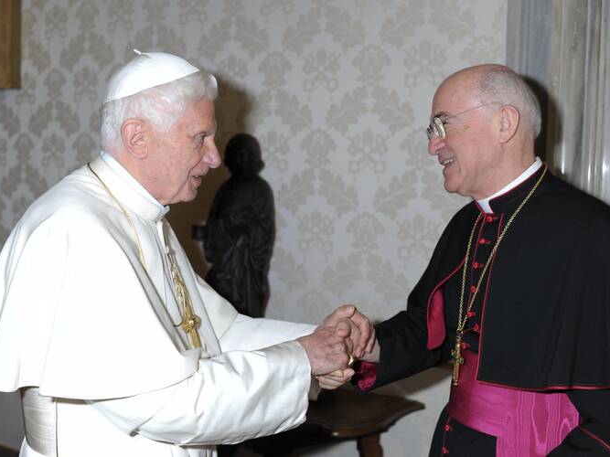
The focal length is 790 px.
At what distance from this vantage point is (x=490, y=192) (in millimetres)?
2479

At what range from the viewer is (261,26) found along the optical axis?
4.24 m

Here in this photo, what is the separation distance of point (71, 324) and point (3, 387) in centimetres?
29

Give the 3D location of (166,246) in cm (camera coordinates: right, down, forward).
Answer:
(-44, 6, 254)

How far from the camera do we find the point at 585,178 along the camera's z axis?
10.6 feet

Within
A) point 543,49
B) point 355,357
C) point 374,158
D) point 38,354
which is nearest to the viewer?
point 38,354

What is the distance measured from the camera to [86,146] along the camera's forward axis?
487cm

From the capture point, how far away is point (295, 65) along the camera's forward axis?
13.6ft

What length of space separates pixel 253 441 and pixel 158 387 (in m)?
1.71

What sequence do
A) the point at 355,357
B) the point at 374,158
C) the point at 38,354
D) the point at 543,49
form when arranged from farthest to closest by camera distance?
the point at 374,158, the point at 543,49, the point at 355,357, the point at 38,354

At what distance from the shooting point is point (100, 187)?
2.34 metres

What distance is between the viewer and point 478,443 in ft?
7.72

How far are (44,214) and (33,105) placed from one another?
3.24 m

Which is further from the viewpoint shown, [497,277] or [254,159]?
[254,159]

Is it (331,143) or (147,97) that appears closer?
(147,97)

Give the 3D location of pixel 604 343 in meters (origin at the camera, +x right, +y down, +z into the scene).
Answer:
(0.82, 0.31, 2.15)

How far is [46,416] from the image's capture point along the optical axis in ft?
7.31

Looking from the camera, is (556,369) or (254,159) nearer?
(556,369)

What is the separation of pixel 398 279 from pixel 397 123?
2.47 ft

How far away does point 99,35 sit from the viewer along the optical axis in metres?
4.83

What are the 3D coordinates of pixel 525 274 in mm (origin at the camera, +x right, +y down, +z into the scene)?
(645, 135, 2309)

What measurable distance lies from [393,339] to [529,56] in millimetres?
1417

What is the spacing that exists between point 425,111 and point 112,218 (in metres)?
1.92
